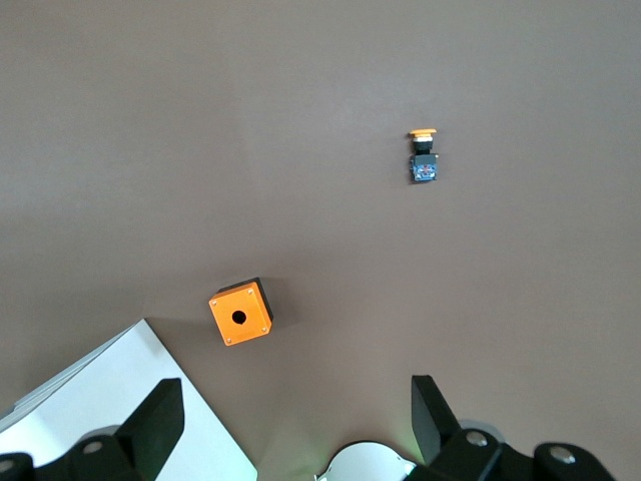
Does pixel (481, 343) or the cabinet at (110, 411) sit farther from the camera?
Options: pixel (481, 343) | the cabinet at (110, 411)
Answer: pixel (481, 343)
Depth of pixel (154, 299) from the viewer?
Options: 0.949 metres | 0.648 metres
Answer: 0.648 metres
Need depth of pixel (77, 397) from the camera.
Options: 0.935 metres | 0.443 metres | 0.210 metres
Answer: 0.443 metres
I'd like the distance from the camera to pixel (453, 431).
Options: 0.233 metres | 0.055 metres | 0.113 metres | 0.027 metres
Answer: 0.113 metres
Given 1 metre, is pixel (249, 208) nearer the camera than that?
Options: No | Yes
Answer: Yes
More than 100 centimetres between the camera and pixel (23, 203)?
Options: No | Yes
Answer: No
